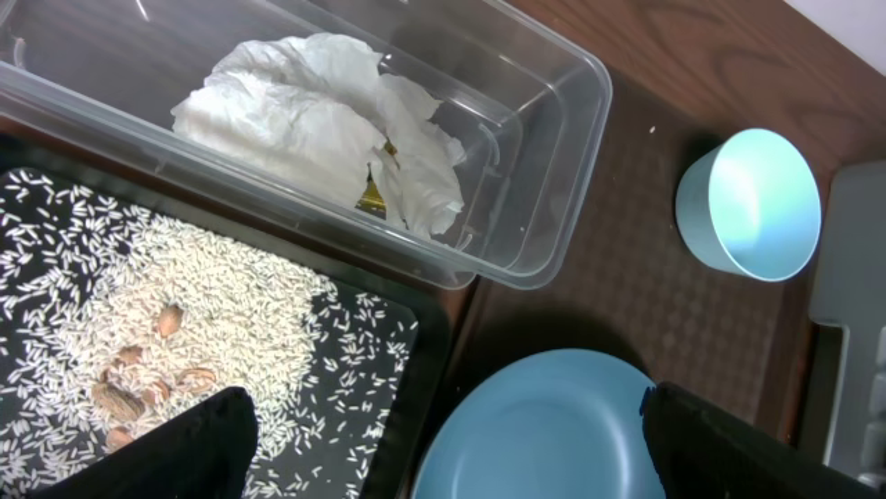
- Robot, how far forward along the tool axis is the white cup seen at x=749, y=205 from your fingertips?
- 29.8 cm
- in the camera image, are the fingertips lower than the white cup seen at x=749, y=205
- Yes
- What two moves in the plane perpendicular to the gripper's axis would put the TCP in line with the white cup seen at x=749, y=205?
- Right by 26.6 cm, down by 6.5 cm
